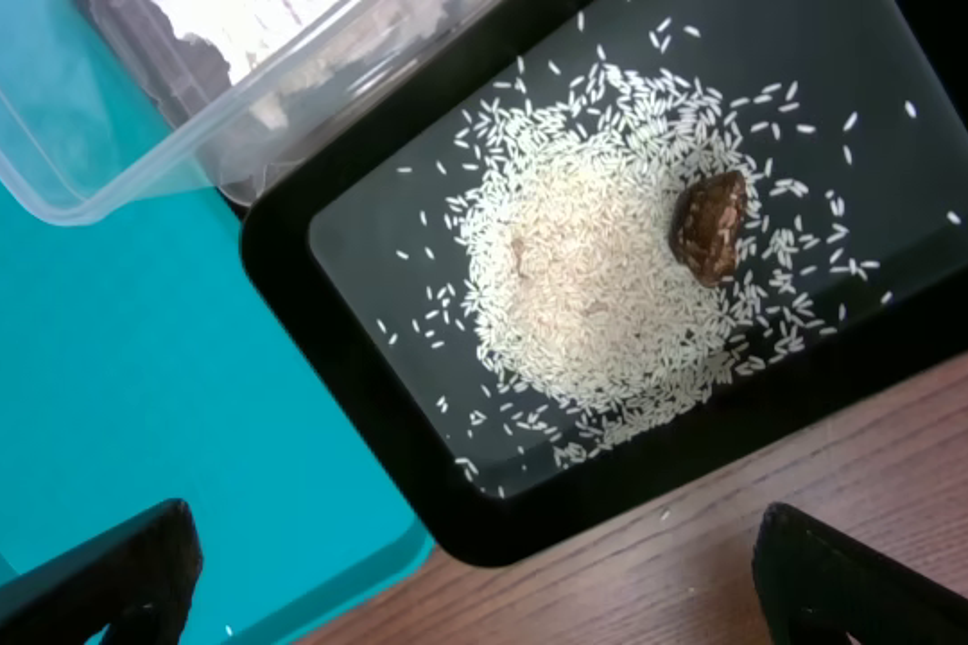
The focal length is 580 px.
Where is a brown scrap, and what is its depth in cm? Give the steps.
Location: (712, 223)
Edge pixels: (697, 279), (715, 174)
Size in the image = sqrt((715 - 697)**2 + (279 - 174)**2) = 107 px
Real size ~ 4.1 cm
Depth = focal length * real size / size in the image = 580 * 4.1 / 107 = 22.2 cm
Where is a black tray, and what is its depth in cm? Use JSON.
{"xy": [909, 126], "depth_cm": 21.4}
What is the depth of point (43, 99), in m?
0.201
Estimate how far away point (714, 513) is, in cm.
27.1
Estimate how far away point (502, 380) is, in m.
0.272
